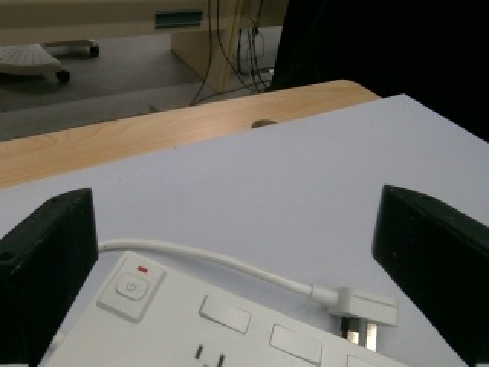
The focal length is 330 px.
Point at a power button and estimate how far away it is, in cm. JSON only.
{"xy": [130, 286], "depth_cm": 20.2}
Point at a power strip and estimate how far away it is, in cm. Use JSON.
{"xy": [161, 320], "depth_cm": 19.2}
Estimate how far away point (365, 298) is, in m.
0.207
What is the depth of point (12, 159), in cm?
33.8
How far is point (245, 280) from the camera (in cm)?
24.6
